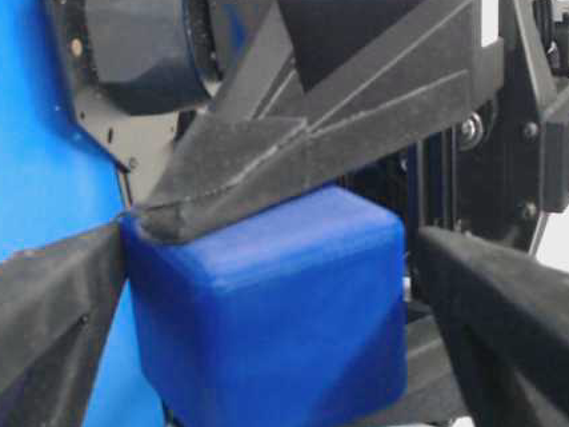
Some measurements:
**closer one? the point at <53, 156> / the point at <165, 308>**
point at <165, 308>

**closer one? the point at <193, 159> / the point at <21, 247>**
point at <193, 159>

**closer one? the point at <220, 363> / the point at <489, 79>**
point at <220, 363>

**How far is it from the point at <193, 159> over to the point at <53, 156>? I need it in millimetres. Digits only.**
436

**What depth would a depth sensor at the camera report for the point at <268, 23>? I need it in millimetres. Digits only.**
194

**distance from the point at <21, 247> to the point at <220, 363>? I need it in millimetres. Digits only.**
404

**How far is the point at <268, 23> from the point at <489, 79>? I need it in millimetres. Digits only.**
52

